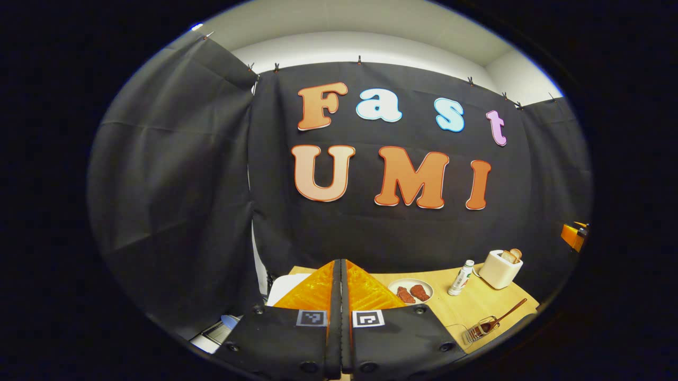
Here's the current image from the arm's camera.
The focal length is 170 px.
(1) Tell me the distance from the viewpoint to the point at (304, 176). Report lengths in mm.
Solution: Approximately 859 mm.
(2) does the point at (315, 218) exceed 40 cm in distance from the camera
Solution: Yes.
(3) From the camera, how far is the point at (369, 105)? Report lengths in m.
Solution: Looks like 0.754 m.
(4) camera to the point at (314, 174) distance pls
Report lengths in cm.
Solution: Maybe 84.5 cm.
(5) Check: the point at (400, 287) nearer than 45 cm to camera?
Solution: No.
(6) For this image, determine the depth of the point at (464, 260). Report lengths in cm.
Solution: Maybe 73.6 cm.
